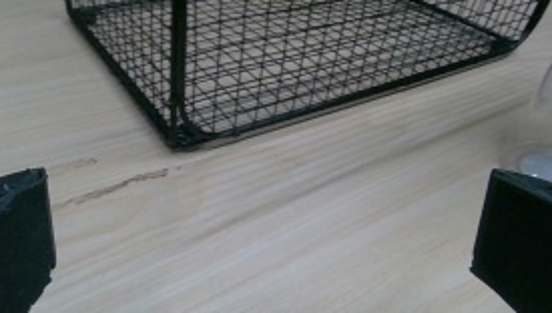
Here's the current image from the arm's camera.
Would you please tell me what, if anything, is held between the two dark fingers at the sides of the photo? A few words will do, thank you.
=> Nothing
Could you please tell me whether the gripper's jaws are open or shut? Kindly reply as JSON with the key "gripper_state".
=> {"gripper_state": "open"}
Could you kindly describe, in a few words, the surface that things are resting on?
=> Light wood-grain tabletop
What's the depth to the spot at (115, 185) (inches)? Round it.
=> about 8 inches
